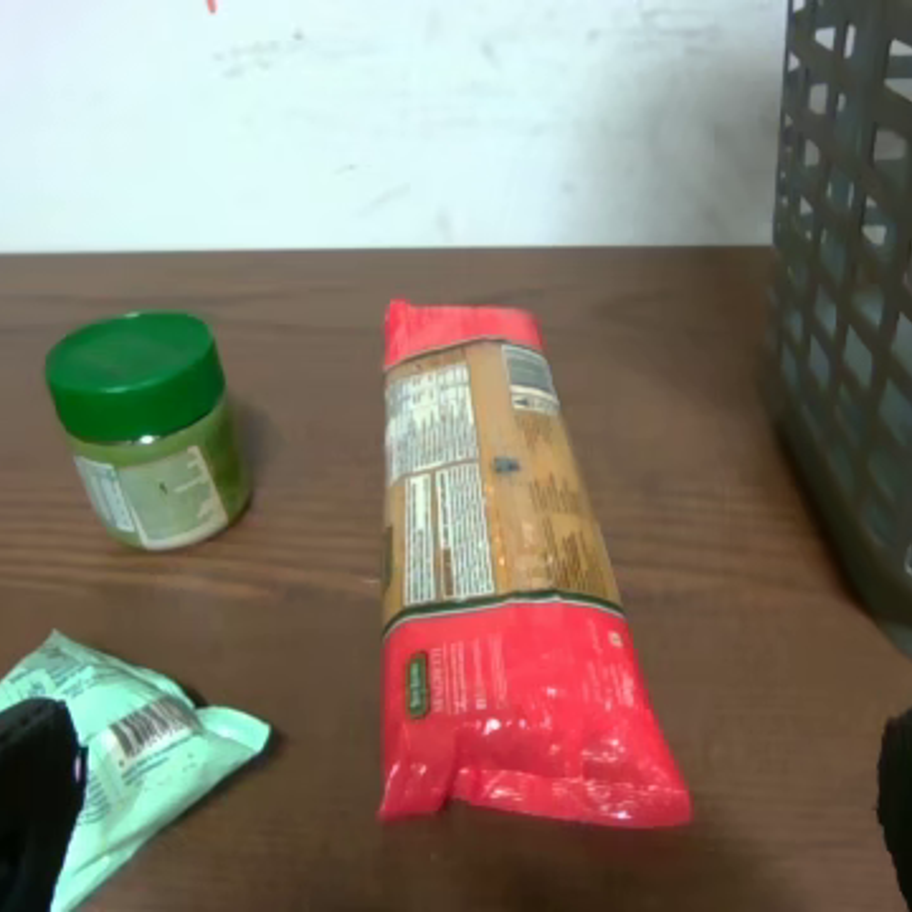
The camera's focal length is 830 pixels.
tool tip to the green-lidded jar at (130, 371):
266 mm
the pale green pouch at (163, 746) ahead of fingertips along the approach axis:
107 mm
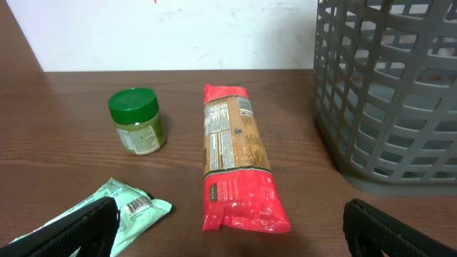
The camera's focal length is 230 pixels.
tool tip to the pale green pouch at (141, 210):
178 mm
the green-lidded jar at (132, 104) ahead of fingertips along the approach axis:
227 mm
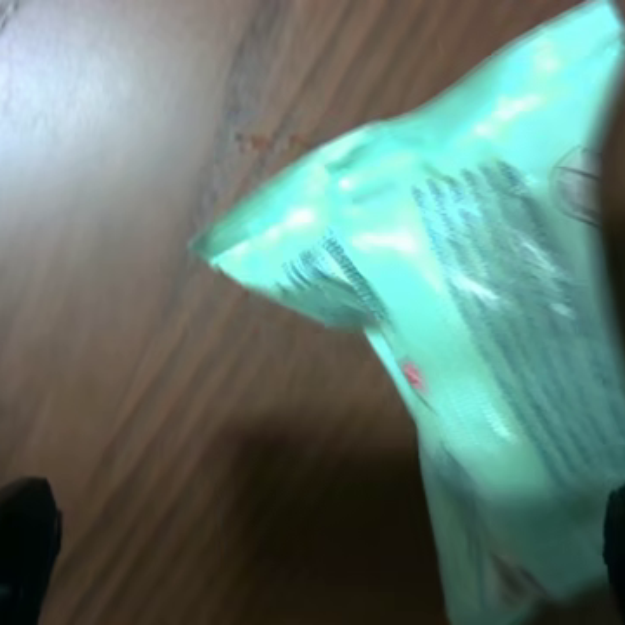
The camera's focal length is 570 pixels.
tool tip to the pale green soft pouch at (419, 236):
49 mm
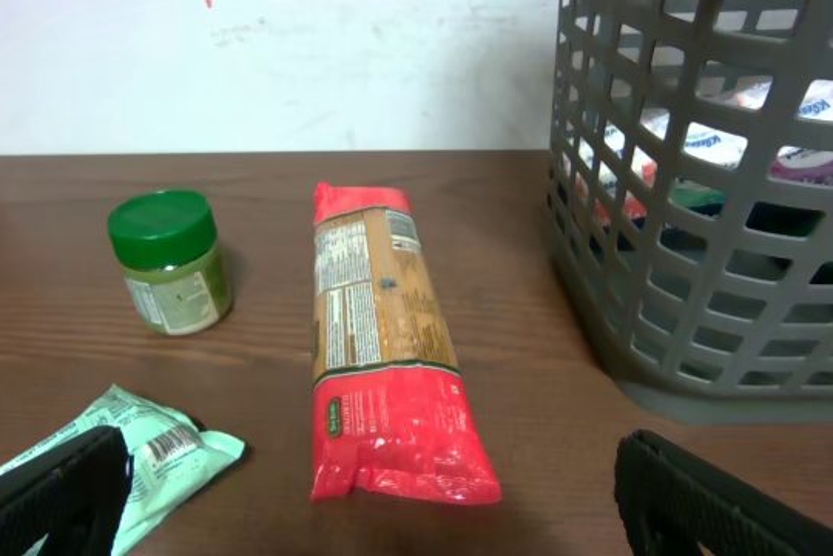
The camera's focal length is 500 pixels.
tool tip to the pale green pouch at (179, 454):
179 mm
